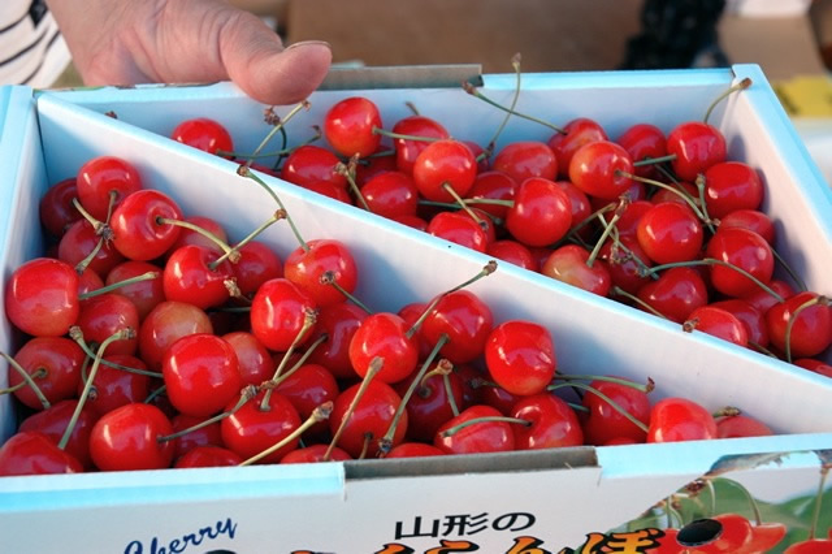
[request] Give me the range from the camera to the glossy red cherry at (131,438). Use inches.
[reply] Maybe 14.3 in.
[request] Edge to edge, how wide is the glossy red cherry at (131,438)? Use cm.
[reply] Around 2.2 cm, I'd say.
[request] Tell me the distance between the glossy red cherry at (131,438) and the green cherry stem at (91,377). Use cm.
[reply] The distance is about 2.1 cm.
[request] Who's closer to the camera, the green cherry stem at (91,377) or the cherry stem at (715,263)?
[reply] Going with the green cherry stem.
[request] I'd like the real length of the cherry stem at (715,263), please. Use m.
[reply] 0.044 m end to end.
